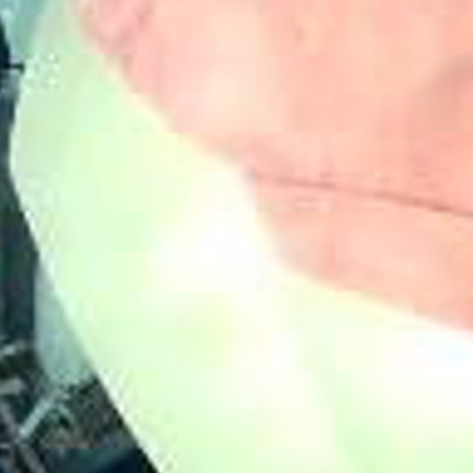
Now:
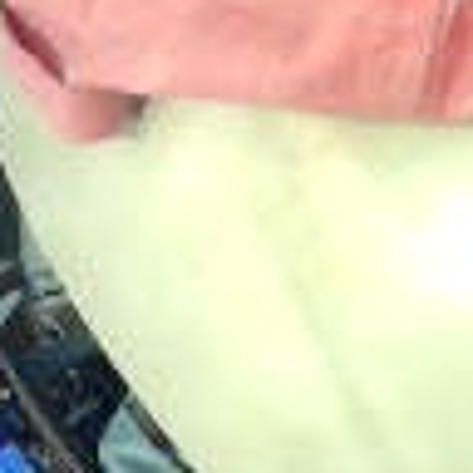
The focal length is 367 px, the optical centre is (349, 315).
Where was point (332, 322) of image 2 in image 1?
out of view
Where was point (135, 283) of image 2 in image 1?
[236, 469]
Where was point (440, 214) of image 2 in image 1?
out of view
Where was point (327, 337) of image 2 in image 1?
out of view
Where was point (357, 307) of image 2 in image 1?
out of view
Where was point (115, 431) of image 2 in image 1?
out of view
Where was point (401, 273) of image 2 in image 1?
out of view
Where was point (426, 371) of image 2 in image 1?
out of view
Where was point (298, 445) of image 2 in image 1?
out of view
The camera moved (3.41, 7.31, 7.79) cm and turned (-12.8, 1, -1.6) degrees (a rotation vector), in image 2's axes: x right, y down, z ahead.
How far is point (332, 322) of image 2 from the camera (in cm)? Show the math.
In image 1: out of view, so can't triangulate
Estimated depth ≈ 13.3 cm
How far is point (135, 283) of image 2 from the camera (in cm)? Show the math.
In image 1: (236, 469)
Lens distortion: too large to triangulate
Estimated depth ≈ 20.0 cm
